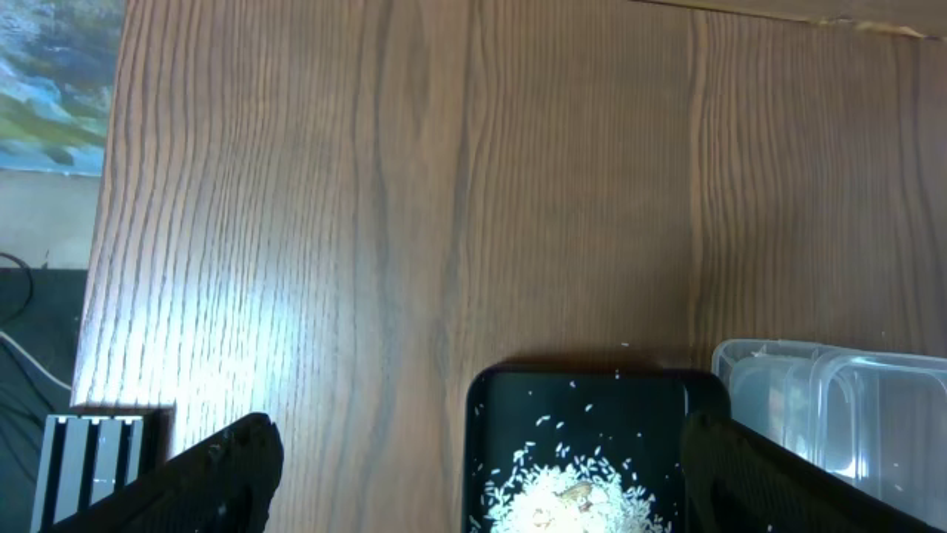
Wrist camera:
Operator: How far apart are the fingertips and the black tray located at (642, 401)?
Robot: 311 mm
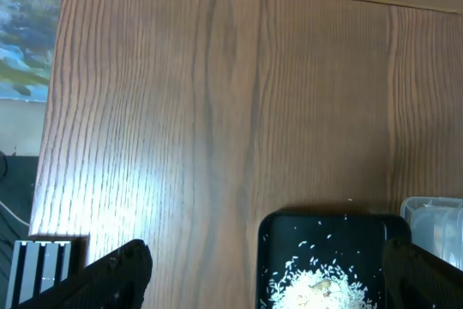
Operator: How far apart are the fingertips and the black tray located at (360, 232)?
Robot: 311 mm
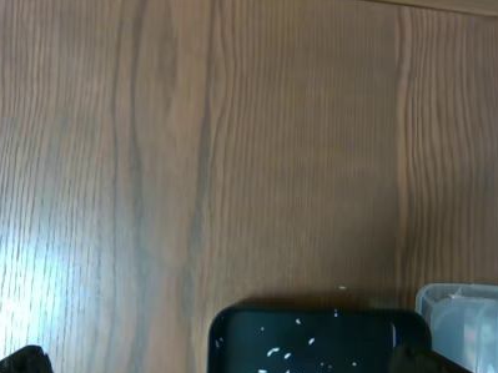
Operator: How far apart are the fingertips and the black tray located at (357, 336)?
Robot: 311 mm
